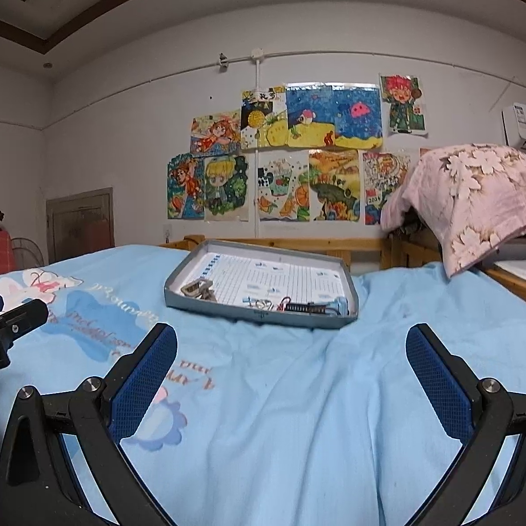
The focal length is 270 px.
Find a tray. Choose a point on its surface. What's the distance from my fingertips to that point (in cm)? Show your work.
Where the fingertips would meet: pixel (292, 324), depth ≈ 12.9 cm
Tray: pixel (242, 311), depth ≈ 43.5 cm
Forward = object depth - fingertip depth = 43.5 - 12.9 = 30.6 cm
Right of the fingertips ≈ -7.7 cm
Down from the fingertips ≈ 6.5 cm
Total distance = √(forward² + right² + down²) = √(30.6² + (-7.7)² + 6.5²) = 32.2 cm
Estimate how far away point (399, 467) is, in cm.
14.6
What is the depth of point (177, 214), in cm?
143.8
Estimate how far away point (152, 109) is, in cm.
138.2
